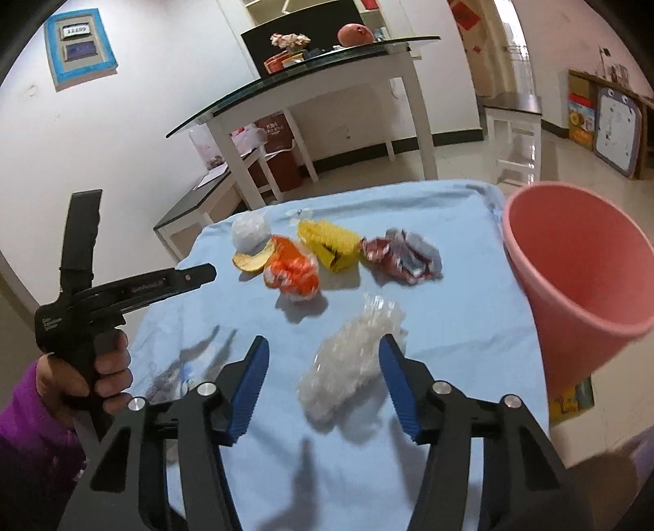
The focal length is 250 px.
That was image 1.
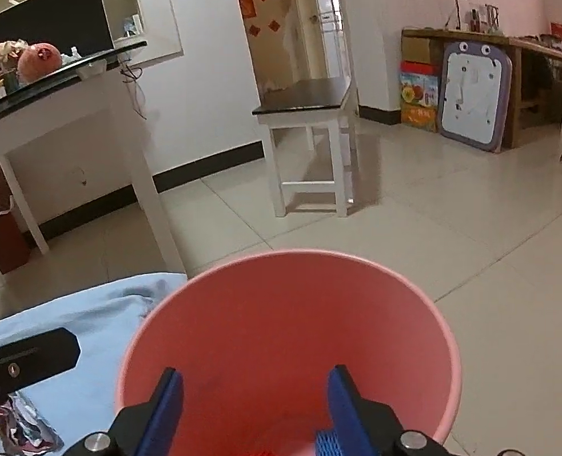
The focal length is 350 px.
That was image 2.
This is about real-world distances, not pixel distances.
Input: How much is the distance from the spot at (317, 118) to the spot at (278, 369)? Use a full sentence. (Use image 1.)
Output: A straight line from the spot at (317, 118) to the spot at (278, 369) would be 1.86 m long.
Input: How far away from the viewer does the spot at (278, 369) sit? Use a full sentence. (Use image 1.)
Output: Relative to the camera, the spot at (278, 369) sits at a depth of 0.21 m.
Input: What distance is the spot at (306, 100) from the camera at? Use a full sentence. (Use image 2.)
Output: Along the camera's viewing axis, the spot at (306, 100) is 1.29 m out.
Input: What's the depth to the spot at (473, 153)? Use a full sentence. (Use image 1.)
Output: The camera depth at the spot at (473, 153) is 1.39 m.
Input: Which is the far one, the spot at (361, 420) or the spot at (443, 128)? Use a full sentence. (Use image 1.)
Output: Depth comparison of the spot at (361, 420) and the spot at (443, 128): the farther is the spot at (443, 128).
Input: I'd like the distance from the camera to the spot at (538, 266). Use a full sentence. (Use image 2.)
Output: The estimated depth of the spot at (538, 266) from the camera is 0.97 m.
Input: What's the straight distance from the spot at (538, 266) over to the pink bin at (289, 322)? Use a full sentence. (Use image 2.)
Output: The straight-line distance between the spot at (538, 266) and the pink bin at (289, 322) is 1.10 m.
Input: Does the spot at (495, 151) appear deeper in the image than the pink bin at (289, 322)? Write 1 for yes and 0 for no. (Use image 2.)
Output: 1
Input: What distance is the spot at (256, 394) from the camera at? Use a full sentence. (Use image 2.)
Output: Measured from the camera, the spot at (256, 394) is 0.32 m away.
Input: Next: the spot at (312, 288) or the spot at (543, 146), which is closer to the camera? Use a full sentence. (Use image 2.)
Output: In the comparison between the spot at (312, 288) and the spot at (543, 146), the closer to the camera is the spot at (312, 288).
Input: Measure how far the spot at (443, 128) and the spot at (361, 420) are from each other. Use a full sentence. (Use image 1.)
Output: The spot at (443, 128) and the spot at (361, 420) are 2.06 m apart.
